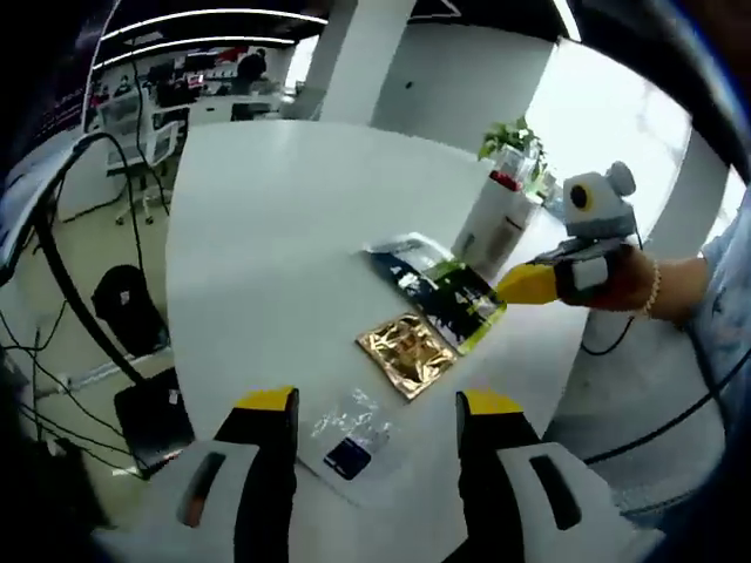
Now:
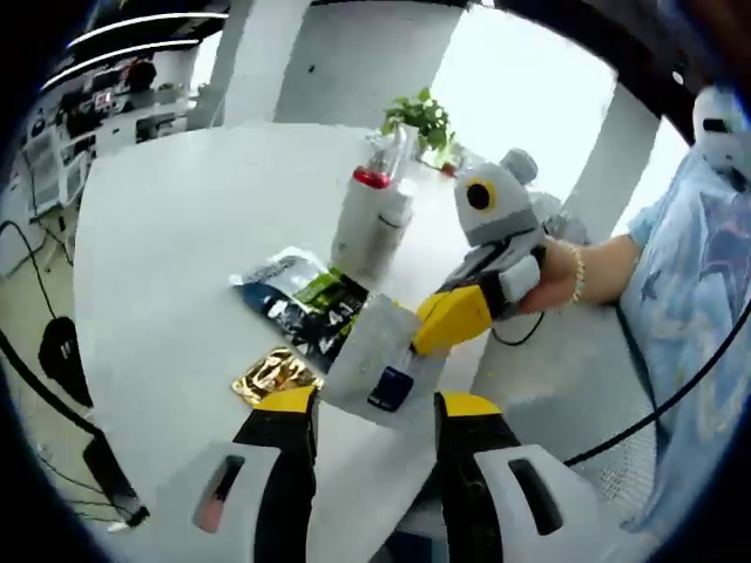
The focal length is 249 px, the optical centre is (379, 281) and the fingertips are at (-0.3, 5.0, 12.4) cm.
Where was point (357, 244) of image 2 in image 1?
[483, 239]
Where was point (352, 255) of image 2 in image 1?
[476, 248]
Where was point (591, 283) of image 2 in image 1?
[666, 296]
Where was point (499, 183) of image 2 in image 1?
[597, 189]
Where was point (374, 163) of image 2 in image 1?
[510, 167]
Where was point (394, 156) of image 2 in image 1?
[522, 166]
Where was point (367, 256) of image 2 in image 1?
[489, 253]
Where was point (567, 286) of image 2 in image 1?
[643, 294]
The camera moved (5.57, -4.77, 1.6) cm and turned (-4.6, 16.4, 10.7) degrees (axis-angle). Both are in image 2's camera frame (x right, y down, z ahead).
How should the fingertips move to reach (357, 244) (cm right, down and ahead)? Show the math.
In image 1: (483, 239)
Lens distortion: too large to triangulate
Estimated depth ≈ 28.8 cm
Right of the camera = (x - centre x) × depth / focal length = (357 - 379) × 28.8 / 249 = -2.5 cm
Down from the camera = (y - centre y) × depth / focal length = (244 - 281) × 28.8 / 249 = -4.3 cm
From the fingertips = (right, down, depth) - fingertips = (-2.5, -4.3, 28.8) - (-0.3, 5.0, 12.4) = (-2.2, -9.3, 16.4) cm
Between the fingers? no
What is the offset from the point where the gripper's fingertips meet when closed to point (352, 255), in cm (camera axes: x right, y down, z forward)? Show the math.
In image 1: (476, 248)
Lens distortion: too large to triangulate
Estimated depth ≈ 29.6 cm
Right of the camera = (x - centre x) × depth / focal length = (352 - 379) × 29.6 / 249 = -3.2 cm
Down from the camera = (y - centre y) × depth / focal length = (255 - 281) × 29.6 / 249 = -3.1 cm
From the fingertips = (right, down, depth) - fingertips = (-3.2, -3.1, 29.6) - (-0.3, 5.0, 12.4) = (-2.9, -8.1, 17.2) cm
Between the fingers? no
